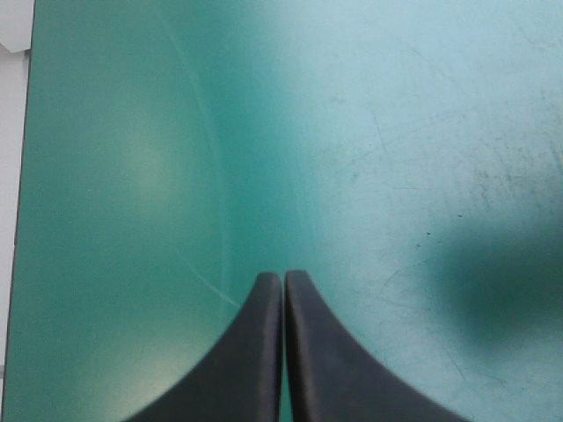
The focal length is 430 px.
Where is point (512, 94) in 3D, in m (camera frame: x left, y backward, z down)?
(-0.207, -0.389, -0.084)

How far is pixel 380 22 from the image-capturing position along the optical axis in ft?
1.426

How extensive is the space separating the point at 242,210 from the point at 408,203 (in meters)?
0.143

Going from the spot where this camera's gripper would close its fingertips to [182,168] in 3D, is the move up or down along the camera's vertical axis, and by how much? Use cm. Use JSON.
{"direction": "up", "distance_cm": 5.1}

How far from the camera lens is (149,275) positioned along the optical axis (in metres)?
0.379

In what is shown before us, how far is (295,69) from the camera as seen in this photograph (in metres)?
0.430

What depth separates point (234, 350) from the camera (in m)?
0.079

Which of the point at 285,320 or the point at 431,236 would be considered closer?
the point at 285,320

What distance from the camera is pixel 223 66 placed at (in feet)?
1.455

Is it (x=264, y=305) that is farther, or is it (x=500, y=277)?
(x=500, y=277)

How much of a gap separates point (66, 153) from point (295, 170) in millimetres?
229

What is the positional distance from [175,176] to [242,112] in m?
0.088

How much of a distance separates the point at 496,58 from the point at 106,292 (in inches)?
16.04

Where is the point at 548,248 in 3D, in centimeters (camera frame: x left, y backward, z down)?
(-21.0, -34.1, 4.6)

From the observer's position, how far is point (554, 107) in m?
0.379

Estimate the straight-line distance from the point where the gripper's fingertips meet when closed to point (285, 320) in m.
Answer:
0.020

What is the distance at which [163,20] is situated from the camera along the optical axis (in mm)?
475

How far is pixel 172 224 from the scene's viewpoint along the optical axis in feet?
1.286

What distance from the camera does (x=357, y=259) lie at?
0.358 m

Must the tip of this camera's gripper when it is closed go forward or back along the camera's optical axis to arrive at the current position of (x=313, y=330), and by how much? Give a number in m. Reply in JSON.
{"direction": "back", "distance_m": 0.035}

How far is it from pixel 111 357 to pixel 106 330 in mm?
23

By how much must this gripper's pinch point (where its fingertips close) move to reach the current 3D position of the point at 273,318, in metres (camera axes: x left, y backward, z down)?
(0.003, 0.029, -0.005)

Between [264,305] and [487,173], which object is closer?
[264,305]

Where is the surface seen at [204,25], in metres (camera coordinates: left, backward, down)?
(0.078, -0.465, -0.174)

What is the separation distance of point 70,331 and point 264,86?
0.921ft
